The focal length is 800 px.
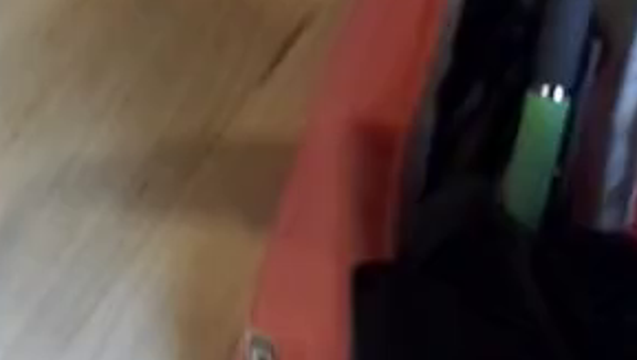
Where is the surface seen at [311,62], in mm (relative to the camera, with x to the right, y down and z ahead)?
(-2, -41, 283)

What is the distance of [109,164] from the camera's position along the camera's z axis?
0.907ft

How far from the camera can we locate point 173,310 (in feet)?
0.887

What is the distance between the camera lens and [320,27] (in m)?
0.285

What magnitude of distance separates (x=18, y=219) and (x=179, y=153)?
58 mm

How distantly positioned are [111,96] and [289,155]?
6.5 cm

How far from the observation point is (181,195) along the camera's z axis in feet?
0.905

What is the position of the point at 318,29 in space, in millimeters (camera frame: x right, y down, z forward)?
(0, -53, 285)

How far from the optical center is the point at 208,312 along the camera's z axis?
0.271m

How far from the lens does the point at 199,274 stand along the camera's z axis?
272 millimetres

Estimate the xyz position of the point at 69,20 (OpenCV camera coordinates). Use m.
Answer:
(-0.087, -0.055, 0.283)

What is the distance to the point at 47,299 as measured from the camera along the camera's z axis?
270 millimetres

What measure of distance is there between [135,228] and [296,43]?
8.5cm

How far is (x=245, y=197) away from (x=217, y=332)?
0.046 meters

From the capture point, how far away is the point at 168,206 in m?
0.275

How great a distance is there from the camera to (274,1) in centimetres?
28.7
